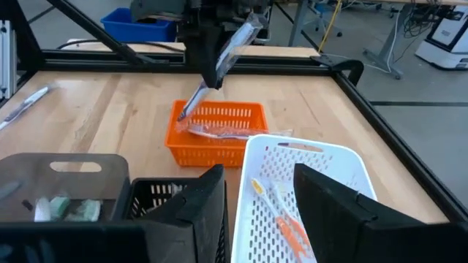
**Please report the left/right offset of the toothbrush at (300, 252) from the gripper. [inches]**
About 2.7 in right.

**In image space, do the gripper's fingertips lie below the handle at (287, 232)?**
No.

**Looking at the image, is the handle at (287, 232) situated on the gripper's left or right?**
Right, that's it.

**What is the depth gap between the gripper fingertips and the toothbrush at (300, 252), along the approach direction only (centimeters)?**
11.9 cm.

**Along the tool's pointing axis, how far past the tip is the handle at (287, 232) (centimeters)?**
It's 14.0 cm.

